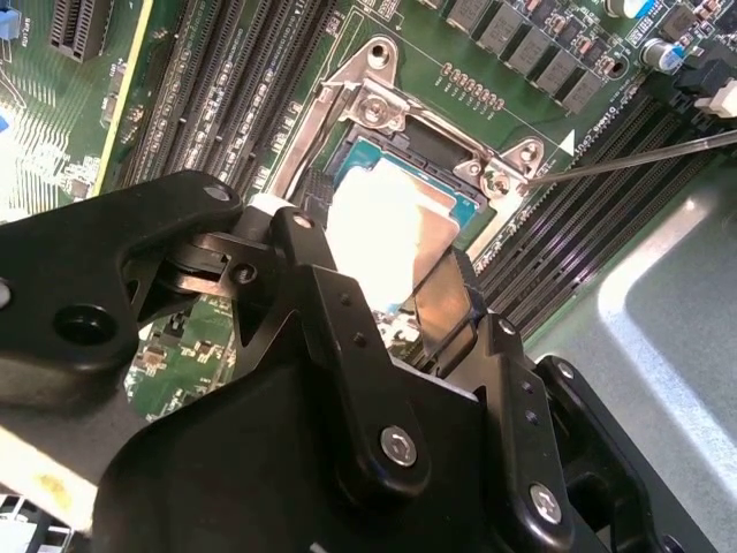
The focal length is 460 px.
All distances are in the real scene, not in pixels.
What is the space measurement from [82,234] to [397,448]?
0.198 feet

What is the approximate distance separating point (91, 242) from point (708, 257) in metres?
0.175

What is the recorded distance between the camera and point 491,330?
4.76 inches

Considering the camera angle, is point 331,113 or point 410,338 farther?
point 410,338

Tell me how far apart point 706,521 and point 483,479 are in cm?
8.8

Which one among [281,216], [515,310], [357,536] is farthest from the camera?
[515,310]

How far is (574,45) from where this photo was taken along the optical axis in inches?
4.90

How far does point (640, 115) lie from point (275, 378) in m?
0.134

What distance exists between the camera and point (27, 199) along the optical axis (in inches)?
5.40

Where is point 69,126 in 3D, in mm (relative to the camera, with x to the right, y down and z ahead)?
(-83, -42, 126)

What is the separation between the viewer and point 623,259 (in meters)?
0.170

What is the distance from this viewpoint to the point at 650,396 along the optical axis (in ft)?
0.480

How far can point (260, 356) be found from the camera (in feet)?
0.316

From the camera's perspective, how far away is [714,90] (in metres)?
0.120

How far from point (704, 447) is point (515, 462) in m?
0.089

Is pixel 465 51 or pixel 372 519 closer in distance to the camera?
pixel 372 519

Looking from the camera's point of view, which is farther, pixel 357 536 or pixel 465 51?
pixel 465 51

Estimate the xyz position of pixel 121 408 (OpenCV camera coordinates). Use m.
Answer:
(-0.034, 0.018, 0.063)

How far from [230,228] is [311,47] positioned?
5.3 cm

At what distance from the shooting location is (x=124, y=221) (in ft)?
0.265

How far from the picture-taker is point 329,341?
7.8 centimetres

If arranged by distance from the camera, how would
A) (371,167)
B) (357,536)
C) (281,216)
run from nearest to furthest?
(357,536) → (281,216) → (371,167)

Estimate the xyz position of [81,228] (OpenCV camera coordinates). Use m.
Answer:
(-0.047, -0.008, 0.074)
